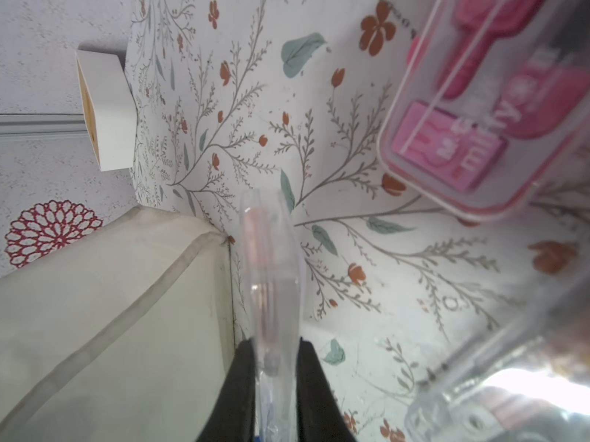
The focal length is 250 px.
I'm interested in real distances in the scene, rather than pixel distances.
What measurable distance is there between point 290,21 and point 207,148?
0.473ft

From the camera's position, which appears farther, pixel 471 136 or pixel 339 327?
pixel 339 327

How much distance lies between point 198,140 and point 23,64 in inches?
16.02

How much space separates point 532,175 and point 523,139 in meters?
0.010

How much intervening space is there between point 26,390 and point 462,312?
22.2 cm

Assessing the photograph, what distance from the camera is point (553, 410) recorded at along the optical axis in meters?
0.088

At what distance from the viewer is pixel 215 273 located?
247 millimetres

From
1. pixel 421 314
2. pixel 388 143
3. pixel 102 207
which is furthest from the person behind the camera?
pixel 102 207

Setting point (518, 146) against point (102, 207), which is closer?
point (518, 146)

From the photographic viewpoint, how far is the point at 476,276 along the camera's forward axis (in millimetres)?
103

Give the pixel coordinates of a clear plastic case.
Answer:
(272, 268)

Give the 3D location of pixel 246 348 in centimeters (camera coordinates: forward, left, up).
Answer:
(8.7, 1.8, -4.2)

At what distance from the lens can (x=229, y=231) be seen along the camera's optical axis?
0.251 metres

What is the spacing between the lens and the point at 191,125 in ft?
0.851

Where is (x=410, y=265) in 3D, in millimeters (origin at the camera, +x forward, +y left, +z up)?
(121, -54, -19)

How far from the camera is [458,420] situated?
0.115 m

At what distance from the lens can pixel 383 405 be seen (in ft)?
0.507

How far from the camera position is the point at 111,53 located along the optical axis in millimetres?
416
